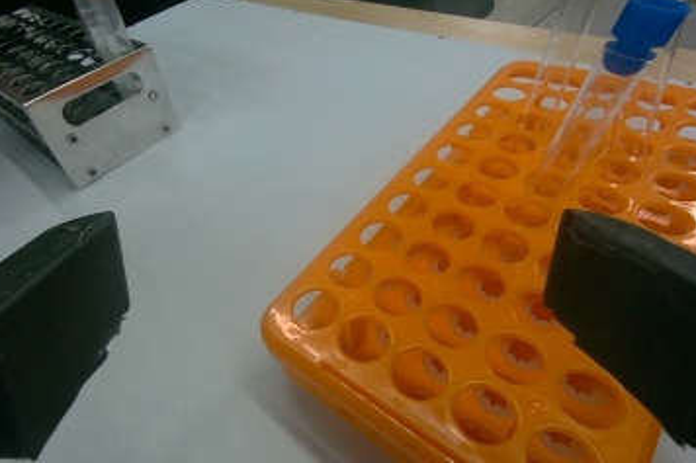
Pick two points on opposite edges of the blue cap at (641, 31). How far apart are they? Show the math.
Physical span ≈ 1.5 cm
Opposite edges: (620, 17), (662, 46)
Apparent span = √((662 - 620)² + (46 - 17)²) = 51 px
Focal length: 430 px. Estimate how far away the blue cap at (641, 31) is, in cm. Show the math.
Distance = focal length · physical span / apparent span = 430 · 1.5 / 51 = 12.6 cm
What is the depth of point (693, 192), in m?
0.178
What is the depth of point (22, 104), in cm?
27.8
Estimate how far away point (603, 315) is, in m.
0.073
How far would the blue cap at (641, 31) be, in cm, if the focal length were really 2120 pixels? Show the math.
Distance = focal length · physical span / apparent span = 2120 · 1.5 / 51 = 62.4 cm
